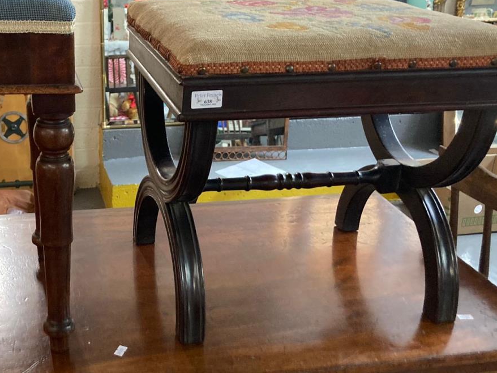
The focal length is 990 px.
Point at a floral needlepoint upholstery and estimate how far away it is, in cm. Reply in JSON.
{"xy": [318, 35], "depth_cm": 122.3}
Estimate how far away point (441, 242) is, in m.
1.362
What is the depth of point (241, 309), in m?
1.399
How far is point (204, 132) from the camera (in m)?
1.272
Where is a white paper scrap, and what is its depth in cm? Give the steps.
Location: (249, 169)
Opposite edges: (215, 172), (285, 171)
Apparent size = sqrt((285 - 215)**2 + (172 - 171)**2) = 70 px
Physical size ~ 16.2 cm
Distance = focal length * physical size / apparent size = 990 * 16.2 / 70 = 229.1 cm
